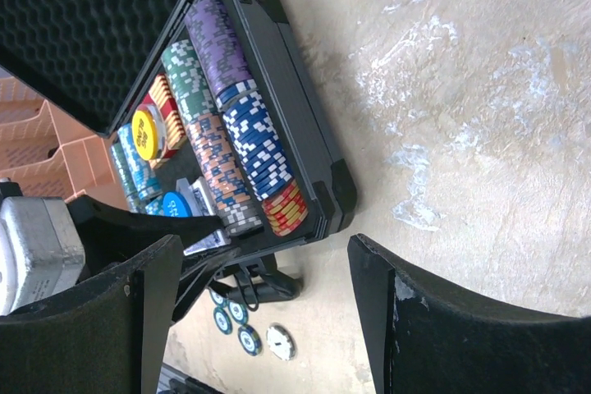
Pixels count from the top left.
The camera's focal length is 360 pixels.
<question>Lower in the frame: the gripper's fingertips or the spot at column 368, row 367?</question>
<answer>the spot at column 368, row 367</answer>
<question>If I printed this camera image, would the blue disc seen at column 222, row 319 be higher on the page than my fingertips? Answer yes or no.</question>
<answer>no</answer>
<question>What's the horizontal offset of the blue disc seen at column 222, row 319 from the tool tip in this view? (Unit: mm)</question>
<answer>62 to the left</answer>
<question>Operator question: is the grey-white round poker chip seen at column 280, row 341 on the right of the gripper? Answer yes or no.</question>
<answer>yes</answer>
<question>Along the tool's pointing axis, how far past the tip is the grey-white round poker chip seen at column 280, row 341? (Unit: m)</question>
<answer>0.045</answer>
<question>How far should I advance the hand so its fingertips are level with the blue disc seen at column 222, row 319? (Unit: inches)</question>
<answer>3.9</answer>
